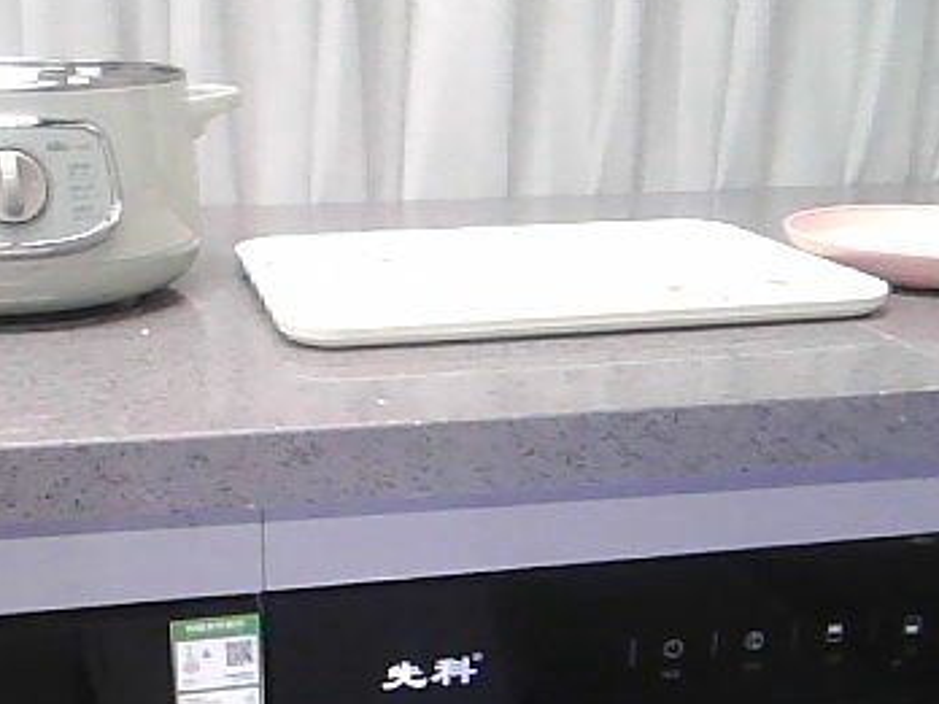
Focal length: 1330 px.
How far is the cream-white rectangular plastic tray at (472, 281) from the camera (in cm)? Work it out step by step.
Actual size ≈ 37.5 cm
Edges: (260, 293), (833, 263)
Size in the image = √((833 − 260)² + (293 − 263)²) = 574 px
Distance from the camera = focal length × actual size / size in the image = 1330 × 37.5 / 574 = 86.9 cm
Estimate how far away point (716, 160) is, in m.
1.272
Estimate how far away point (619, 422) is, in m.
0.646
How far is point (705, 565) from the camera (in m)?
0.703
